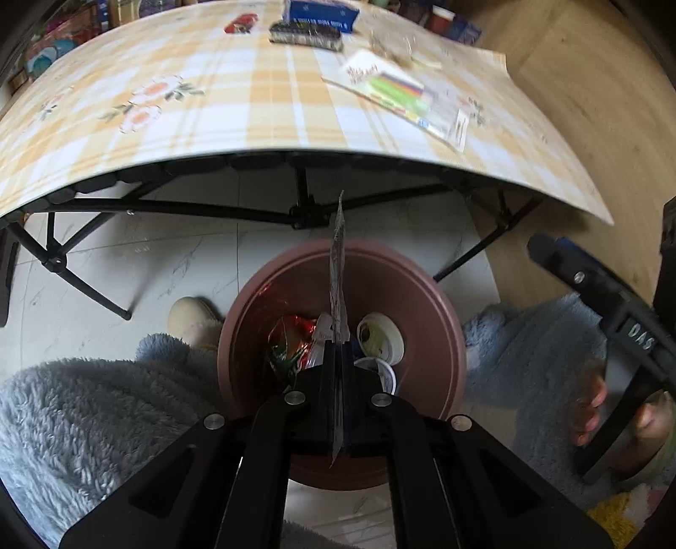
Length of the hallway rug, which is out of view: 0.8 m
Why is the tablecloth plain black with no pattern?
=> It isn't plain black; it's a yellow and white checked cloth with flowers on it.
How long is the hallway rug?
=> 0.8 m
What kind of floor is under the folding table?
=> Pale, marble-look tiles
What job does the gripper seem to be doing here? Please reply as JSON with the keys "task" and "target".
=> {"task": "dropping a piece of rubbish into a bin", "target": "bin"}
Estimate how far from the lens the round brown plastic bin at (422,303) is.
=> 30.6 centimetres
